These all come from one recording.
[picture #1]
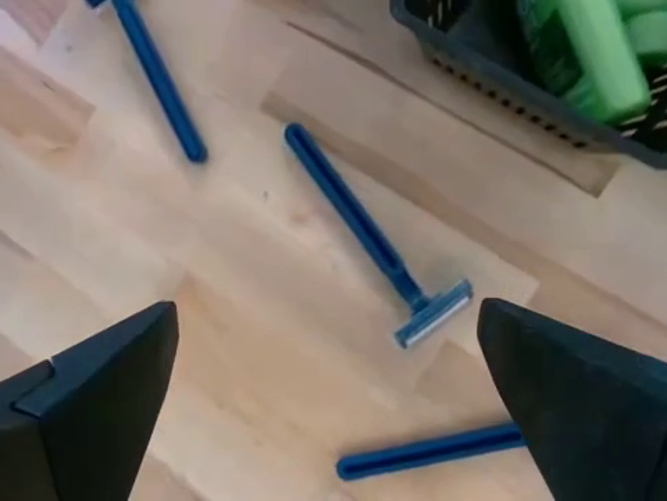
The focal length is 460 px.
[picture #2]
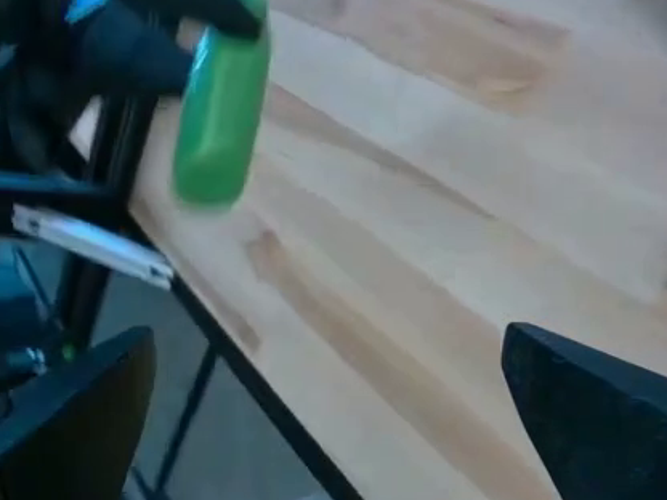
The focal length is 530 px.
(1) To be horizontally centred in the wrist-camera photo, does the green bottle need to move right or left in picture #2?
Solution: Right.
